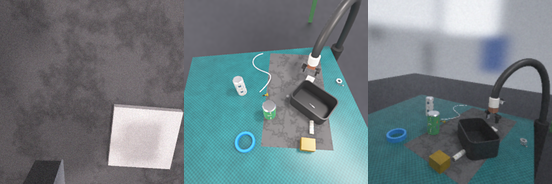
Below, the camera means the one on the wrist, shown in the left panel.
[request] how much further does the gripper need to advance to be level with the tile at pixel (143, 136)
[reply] The tile at pixel (143, 136): 4.9 cm.
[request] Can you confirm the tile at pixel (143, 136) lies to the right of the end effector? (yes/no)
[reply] yes
